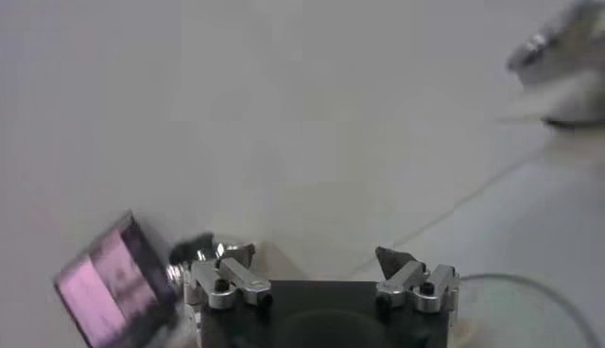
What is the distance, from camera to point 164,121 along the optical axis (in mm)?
751

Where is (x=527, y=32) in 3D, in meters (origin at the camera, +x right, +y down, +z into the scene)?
(0.418, -0.267, 0.577)

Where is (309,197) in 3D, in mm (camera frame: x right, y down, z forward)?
(13, 50, 718)

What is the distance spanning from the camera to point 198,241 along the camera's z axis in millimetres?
715

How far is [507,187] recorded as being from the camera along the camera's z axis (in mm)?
579

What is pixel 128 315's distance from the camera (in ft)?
2.699

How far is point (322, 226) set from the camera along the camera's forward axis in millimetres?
725

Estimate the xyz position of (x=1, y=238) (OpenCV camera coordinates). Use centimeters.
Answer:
(-91.0, 19.0, 92.8)

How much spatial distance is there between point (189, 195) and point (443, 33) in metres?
0.671

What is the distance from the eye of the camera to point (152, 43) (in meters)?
0.716

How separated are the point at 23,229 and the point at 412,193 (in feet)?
3.582

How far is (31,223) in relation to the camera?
2.931ft

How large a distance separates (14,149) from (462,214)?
3.773 feet

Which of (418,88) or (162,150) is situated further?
(162,150)

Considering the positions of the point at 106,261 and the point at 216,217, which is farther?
the point at 106,261

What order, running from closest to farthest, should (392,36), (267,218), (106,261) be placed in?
1. (392,36)
2. (267,218)
3. (106,261)

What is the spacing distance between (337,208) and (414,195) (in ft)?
0.563

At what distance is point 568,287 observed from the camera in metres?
0.333

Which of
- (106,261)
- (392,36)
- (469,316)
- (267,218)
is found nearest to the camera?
(469,316)

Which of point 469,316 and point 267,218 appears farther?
point 267,218

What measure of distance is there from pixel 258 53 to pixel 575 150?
583 millimetres

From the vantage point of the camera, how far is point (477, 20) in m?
0.588

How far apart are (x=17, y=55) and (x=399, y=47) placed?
94.7cm
